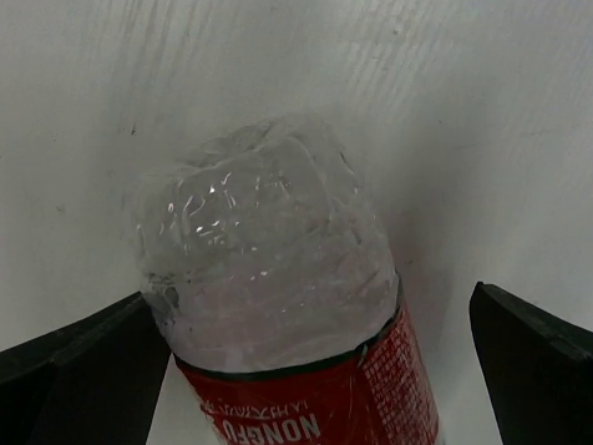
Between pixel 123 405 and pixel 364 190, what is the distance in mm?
87

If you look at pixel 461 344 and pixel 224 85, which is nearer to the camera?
pixel 224 85

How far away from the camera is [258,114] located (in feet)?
0.47

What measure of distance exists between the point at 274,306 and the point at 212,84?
70 millimetres

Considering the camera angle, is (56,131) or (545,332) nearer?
(545,332)

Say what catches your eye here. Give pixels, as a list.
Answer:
- clear red-labelled plastic bottle (287,349)

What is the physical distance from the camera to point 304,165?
117mm

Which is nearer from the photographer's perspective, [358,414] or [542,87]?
[358,414]

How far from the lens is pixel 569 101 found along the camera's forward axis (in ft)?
0.46

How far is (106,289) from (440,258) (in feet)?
0.36

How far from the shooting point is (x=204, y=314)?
0.363ft

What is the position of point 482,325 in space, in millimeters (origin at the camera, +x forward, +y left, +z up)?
(135, -52, -29)

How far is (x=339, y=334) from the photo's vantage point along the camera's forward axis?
0.11 metres

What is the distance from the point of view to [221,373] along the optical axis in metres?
0.11

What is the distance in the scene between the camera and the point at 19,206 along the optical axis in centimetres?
15.5

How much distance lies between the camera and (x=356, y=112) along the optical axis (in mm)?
144

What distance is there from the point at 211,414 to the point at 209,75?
0.298ft

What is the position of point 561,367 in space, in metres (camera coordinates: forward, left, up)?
(0.088, -0.049, -0.027)
